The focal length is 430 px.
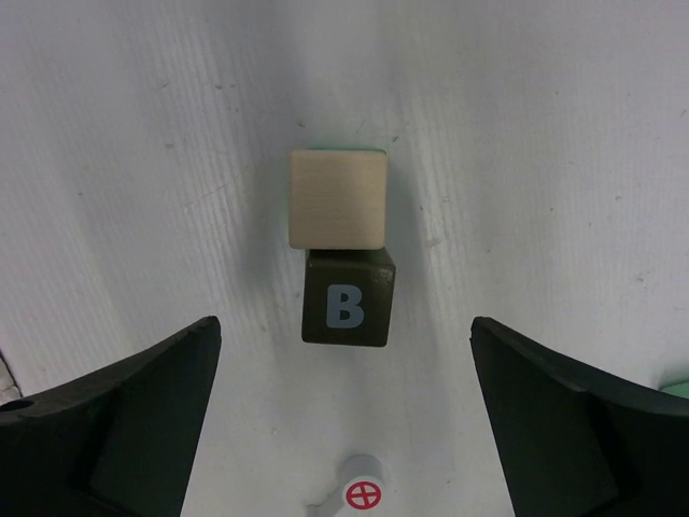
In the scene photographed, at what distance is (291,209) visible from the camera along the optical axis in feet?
0.42

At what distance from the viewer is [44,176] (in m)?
0.18

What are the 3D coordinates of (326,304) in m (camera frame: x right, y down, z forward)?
(-0.009, 0.013, 0.138)

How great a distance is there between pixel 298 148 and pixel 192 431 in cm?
11.6

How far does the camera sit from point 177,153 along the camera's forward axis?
6.99 inches

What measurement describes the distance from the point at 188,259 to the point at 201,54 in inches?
3.37

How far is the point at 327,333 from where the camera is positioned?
5.56 inches

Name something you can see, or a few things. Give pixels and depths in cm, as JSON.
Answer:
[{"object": "tan cube", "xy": [339, 198], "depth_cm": 12.8}]

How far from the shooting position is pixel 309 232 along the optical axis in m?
0.13

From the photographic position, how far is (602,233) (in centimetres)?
19.8

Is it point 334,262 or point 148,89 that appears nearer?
point 334,262

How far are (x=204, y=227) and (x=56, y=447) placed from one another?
131mm

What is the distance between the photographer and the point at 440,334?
20.7 cm

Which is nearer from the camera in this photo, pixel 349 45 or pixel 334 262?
pixel 334 262

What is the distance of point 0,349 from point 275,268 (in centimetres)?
13.5

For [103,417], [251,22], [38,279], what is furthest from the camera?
[38,279]

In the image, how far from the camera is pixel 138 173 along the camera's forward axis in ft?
0.59

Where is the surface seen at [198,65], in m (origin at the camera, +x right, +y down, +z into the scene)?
(-0.062, -0.081, 0.169)
